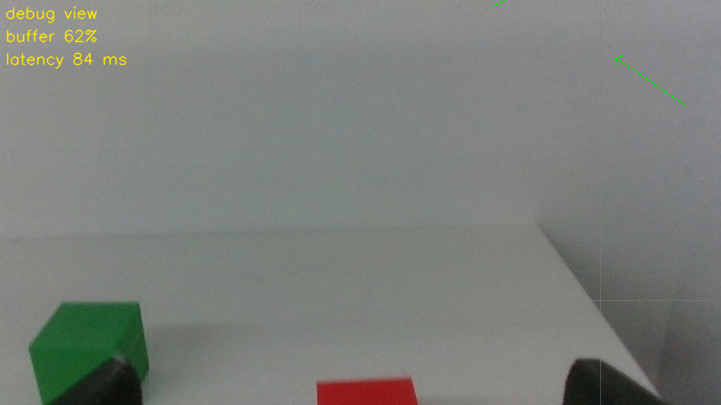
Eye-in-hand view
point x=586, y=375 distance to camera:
0.110 m
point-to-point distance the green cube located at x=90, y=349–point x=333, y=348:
0.163 m
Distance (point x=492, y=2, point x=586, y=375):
0.520 m
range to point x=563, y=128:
0.636 m
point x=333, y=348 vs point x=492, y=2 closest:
point x=333, y=348
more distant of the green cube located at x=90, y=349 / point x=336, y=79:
point x=336, y=79
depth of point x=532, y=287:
0.560 m
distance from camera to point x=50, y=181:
0.611 m
